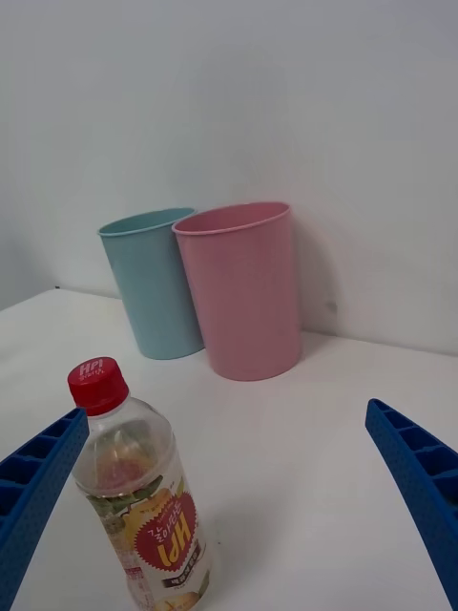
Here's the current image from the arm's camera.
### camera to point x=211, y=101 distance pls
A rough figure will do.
~555 mm

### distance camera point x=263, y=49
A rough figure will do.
~480 mm

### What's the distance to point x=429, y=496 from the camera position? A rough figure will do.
~91 mm

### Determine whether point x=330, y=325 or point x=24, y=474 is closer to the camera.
point x=24, y=474

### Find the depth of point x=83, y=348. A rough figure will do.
~722 mm

